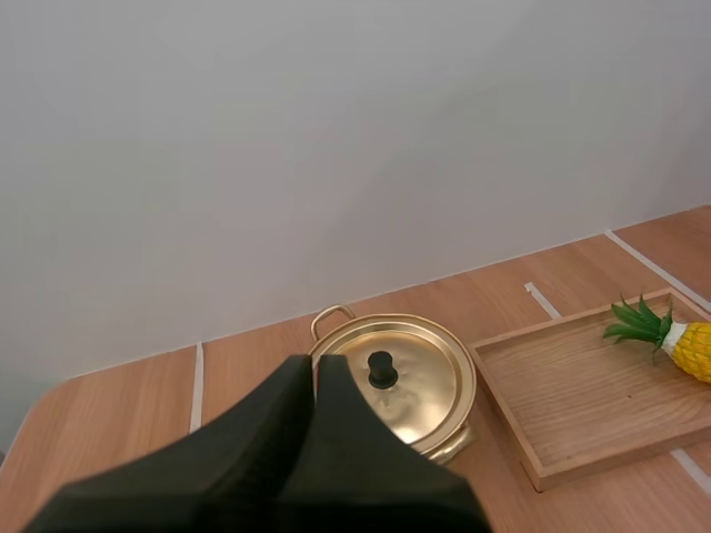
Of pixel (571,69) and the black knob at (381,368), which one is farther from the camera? pixel (571,69)
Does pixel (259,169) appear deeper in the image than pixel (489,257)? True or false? false
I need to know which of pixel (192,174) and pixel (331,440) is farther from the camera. pixel (192,174)
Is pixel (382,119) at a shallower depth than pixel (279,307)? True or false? true
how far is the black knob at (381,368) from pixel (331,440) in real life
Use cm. 32.1 cm
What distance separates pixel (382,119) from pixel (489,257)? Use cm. 26.6 cm
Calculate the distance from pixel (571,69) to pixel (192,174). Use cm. 43.5 cm
